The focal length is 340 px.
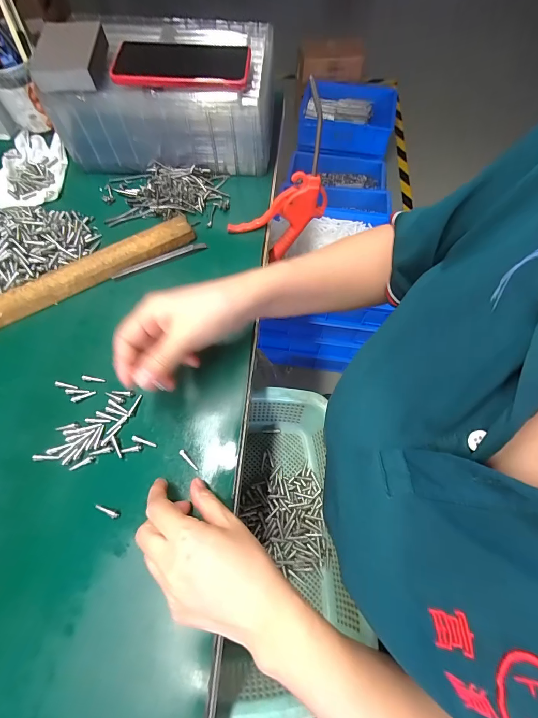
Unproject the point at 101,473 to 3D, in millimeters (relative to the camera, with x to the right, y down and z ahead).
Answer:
(-160, 109, 322)

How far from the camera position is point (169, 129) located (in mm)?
424

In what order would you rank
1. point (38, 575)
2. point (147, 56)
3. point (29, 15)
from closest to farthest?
point (38, 575)
point (147, 56)
point (29, 15)

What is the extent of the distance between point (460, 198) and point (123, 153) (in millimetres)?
425

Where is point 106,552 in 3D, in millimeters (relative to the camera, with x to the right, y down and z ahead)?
(-142, 169, 295)

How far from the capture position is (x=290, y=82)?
1518 millimetres

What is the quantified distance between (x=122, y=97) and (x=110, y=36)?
0.123 metres

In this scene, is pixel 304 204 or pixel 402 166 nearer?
pixel 304 204

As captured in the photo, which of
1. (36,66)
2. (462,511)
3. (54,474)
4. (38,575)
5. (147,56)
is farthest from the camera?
(147,56)

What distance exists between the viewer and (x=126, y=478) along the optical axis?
320 millimetres

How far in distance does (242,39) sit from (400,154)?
1.361 meters

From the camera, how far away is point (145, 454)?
12.94 inches

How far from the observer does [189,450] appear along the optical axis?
13.04 inches

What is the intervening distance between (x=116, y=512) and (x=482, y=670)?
0.282 meters

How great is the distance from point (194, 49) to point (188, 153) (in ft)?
0.357

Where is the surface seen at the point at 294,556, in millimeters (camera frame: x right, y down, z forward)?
(31, 236, 403)

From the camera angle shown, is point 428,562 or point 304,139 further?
point 304,139

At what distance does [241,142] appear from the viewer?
1.427ft

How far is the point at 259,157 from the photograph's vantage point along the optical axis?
45.3cm

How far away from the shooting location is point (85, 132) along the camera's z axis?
428mm

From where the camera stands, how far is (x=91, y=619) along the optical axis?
277mm

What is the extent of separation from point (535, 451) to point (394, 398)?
0.229ft

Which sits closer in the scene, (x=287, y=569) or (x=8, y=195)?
(x=287, y=569)
